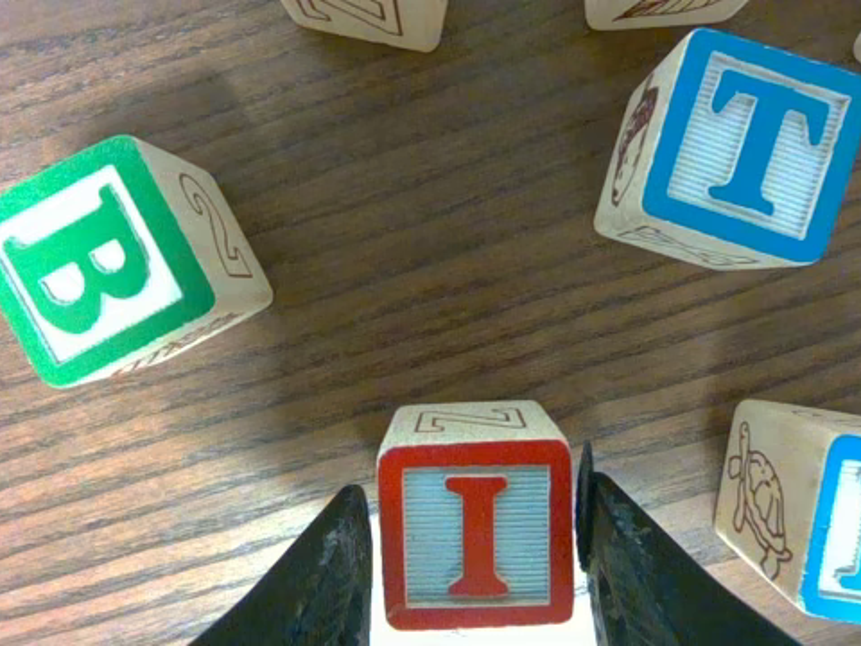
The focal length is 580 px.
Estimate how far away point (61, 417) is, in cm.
11.8
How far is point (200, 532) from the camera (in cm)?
12.0
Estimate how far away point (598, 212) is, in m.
0.114
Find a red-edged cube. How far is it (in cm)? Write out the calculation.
Position in the image: (474, 465)
Edge pixels: (381, 518), (571, 512)
Span in the image = √((571 - 381)² + (518 - 512)²) = 190 px
Actual span ≈ 2.9 cm
Distance = focal length · actual span / span in the image = 580 · 2.9 / 190 = 8.9 cm
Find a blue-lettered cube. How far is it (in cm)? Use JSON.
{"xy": [860, 505], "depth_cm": 9.0}
